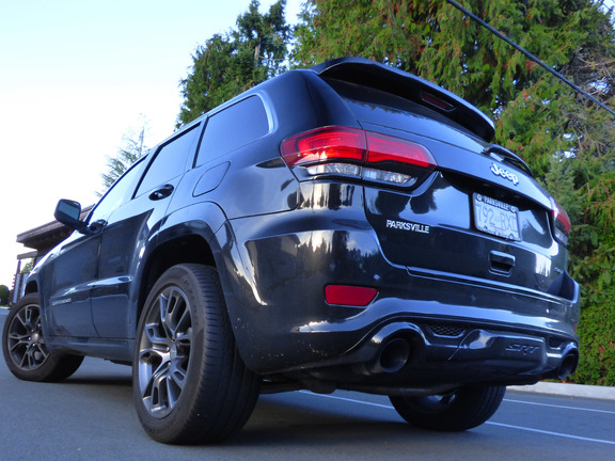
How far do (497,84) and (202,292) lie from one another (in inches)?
543

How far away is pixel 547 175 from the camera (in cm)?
1201

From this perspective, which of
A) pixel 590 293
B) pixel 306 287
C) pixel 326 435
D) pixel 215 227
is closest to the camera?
pixel 306 287

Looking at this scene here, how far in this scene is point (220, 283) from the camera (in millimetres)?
3027

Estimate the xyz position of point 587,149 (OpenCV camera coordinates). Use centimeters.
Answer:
(712, -205, 1612)

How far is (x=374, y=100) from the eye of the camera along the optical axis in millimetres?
3098

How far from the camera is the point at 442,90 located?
3.51 m

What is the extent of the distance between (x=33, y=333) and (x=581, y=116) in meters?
14.2

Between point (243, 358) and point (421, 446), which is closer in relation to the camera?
point (243, 358)

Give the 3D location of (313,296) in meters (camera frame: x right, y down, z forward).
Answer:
(0.02, 0.26, 2.52)

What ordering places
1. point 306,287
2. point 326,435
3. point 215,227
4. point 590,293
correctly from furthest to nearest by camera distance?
point 590,293, point 326,435, point 215,227, point 306,287

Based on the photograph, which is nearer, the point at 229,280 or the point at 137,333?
the point at 229,280

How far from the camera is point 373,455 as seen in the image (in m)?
3.10

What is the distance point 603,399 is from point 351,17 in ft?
38.4

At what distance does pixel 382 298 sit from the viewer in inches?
100

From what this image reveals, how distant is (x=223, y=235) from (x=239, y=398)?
751 mm

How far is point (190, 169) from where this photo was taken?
366 centimetres

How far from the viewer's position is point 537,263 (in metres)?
3.21

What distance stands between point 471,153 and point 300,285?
3.84 feet

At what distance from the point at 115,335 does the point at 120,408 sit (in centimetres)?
61

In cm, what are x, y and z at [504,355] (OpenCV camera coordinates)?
(89, 56, 285)

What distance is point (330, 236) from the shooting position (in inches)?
99.9

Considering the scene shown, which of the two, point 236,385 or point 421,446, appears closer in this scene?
point 236,385
